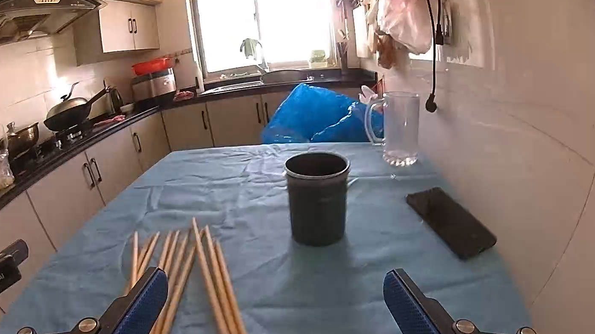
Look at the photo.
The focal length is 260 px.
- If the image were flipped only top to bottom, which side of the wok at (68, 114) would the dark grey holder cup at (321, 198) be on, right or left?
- Right.
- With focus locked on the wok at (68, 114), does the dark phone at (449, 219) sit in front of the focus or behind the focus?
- In front of the focus.
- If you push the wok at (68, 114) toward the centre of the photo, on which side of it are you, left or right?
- Left.
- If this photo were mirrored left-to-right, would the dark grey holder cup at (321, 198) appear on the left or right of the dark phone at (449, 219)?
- Right.
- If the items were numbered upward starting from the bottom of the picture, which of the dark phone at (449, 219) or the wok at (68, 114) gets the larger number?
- The wok.
